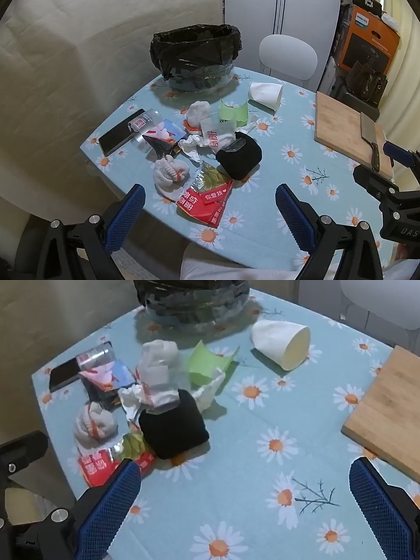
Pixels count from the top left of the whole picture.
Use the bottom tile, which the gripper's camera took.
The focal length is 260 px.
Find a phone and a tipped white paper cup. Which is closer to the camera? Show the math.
Phone: at (63, 374), depth ≈ 46.2 cm
Tipped white paper cup: at (283, 346), depth ≈ 40.9 cm
Compare the depths: 40.9 < 46.2
Closer: tipped white paper cup
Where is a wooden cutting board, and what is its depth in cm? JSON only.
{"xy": [419, 420], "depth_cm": 32.7}
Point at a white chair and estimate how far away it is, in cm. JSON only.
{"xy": [388, 289], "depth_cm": 82.2}
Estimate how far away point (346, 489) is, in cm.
28.9
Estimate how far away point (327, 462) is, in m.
0.318
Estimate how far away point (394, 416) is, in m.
0.338
